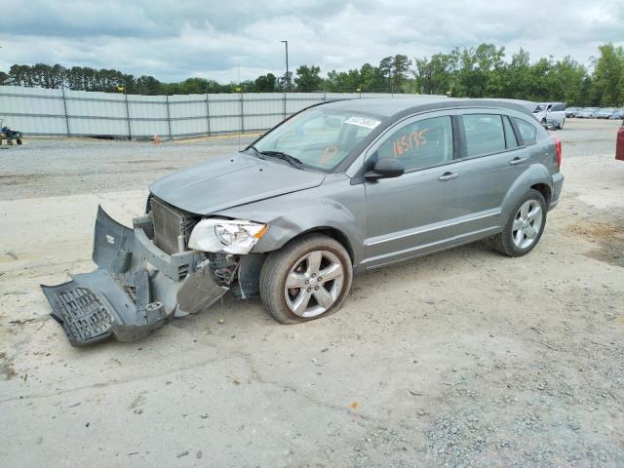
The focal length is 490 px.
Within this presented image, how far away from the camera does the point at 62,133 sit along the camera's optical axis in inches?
882

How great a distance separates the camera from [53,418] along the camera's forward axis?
2.89 metres

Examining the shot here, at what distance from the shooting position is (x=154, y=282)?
4078 mm

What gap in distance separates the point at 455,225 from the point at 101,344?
332cm

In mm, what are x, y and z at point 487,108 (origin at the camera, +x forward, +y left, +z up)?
(5156, -1840, 1310)

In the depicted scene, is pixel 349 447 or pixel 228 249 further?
pixel 228 249

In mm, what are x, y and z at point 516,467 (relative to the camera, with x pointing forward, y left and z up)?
(2555, -1058, -1210)

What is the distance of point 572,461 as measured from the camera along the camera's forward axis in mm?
2609

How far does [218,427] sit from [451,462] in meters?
1.29

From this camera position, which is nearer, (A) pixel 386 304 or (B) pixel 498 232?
(A) pixel 386 304

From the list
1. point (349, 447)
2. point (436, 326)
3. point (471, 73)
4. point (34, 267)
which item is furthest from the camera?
point (471, 73)

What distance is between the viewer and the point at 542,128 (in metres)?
5.80

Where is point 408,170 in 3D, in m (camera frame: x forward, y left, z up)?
(4.43, -0.86, 0.57)

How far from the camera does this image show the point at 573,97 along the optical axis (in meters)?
64.6

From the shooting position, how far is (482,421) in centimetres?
290

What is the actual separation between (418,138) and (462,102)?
0.79 metres

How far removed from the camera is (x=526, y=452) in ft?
8.72

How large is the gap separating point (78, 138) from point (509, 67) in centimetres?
5066

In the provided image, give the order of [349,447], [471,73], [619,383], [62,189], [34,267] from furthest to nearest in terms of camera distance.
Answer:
[471,73], [62,189], [34,267], [619,383], [349,447]

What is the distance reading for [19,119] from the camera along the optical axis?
21.3 m

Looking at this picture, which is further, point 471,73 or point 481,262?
point 471,73

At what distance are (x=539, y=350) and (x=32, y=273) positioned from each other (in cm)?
471

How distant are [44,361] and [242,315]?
4.86 ft
